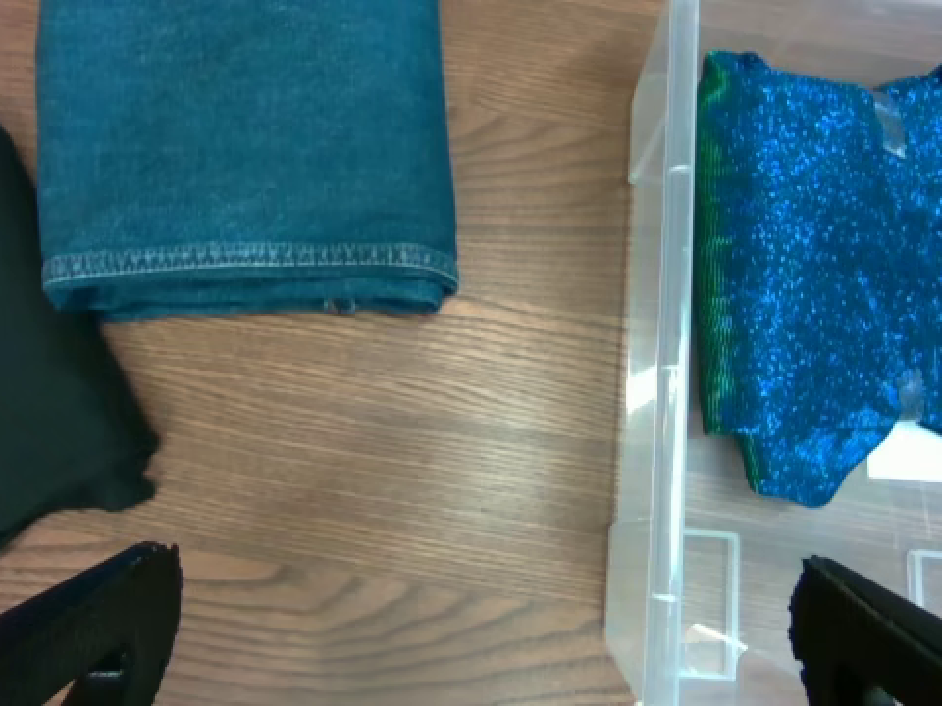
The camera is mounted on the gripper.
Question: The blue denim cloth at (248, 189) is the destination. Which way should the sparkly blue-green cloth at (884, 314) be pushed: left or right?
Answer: left

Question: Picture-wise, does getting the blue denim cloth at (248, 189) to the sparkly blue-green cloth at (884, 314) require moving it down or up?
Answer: down

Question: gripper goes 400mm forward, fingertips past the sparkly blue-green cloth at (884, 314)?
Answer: yes

